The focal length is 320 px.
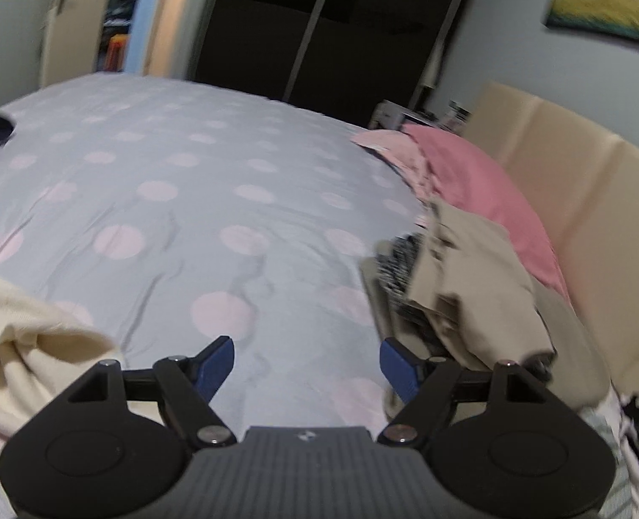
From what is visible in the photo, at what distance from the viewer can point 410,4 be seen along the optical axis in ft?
5.689

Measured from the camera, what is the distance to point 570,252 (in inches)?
31.74

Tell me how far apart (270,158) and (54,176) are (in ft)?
1.637

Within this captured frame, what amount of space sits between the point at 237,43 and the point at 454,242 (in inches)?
91.17

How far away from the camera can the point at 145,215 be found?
42.6 cm

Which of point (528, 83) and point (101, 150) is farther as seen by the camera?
point (528, 83)

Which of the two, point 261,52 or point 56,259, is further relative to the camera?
point 261,52

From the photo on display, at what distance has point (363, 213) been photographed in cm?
68.1

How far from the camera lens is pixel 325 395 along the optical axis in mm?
310

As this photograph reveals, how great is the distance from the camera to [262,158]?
735 millimetres

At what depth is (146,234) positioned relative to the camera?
1.302 feet

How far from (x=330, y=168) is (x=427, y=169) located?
33.2 cm

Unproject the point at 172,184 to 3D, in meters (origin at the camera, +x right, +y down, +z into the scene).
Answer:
(-0.262, -0.136, 0.517)

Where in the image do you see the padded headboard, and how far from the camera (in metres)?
(576, 185), 0.800 metres

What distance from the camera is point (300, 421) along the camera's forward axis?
0.908ft

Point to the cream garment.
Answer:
(22, 346)

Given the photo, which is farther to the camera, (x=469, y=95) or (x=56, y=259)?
(x=469, y=95)

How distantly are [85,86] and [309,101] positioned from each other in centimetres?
166.1

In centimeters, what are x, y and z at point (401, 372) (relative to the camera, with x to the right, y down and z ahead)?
(3.0, 4.0, 10.7)
